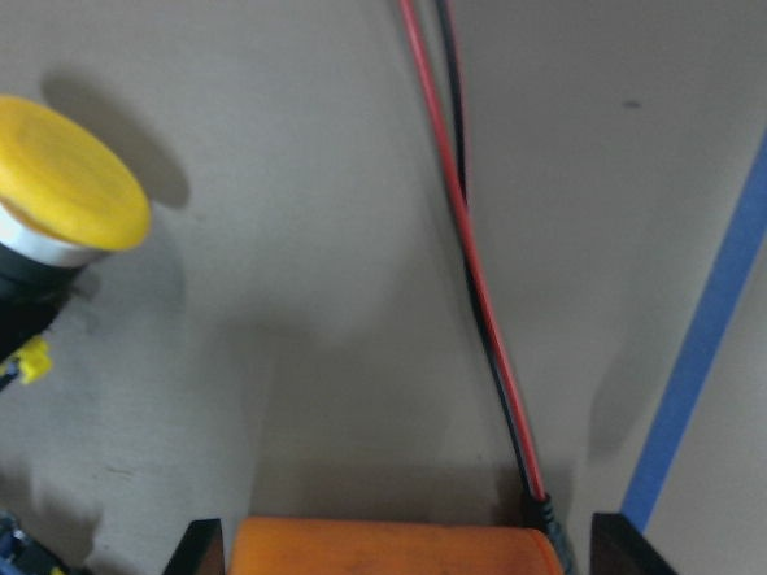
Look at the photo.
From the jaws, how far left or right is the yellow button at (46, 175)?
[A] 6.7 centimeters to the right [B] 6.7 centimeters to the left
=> B
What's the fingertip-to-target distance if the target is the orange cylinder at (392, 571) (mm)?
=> 19 millimeters
